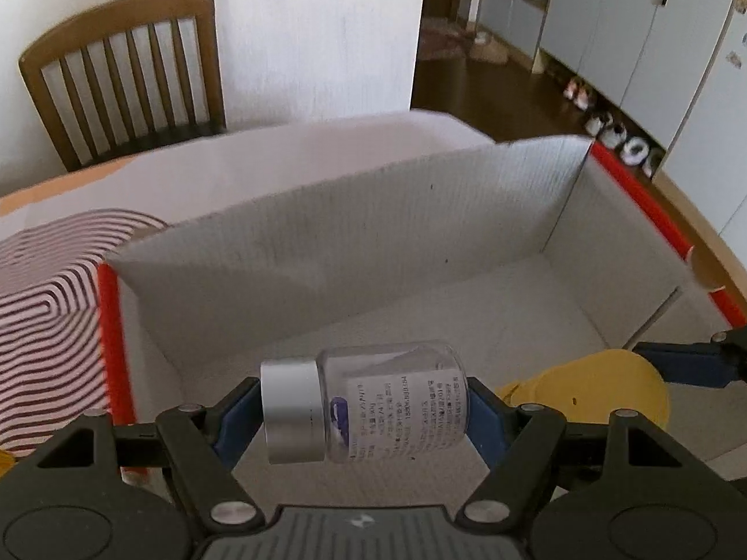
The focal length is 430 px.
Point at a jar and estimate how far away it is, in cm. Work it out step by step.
Position in the image: (370, 401)
Edges: (263, 411), (467, 395)
Apparent size = sqrt((467 - 263)**2 + (411 - 395)**2) = 205 px
Actual size ~ 6.3 cm
Depth = focal length * actual size / apparent size = 430 * 6.3 / 205 = 13.2 cm
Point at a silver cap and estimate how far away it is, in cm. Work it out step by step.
Position in the image: (290, 383)
Edges: (263, 413), (324, 408)
Apparent size = sqrt((324 - 263)**2 + (413 - 408)**2) = 61 px
Actual size ~ 1.8 cm
Depth = focal length * actual size / apparent size = 430 * 1.8 / 61 = 12.7 cm
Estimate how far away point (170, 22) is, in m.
0.768
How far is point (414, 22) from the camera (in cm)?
100.3
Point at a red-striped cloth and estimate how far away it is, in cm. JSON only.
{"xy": [26, 320], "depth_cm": 25.2}
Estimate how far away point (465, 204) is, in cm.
23.7
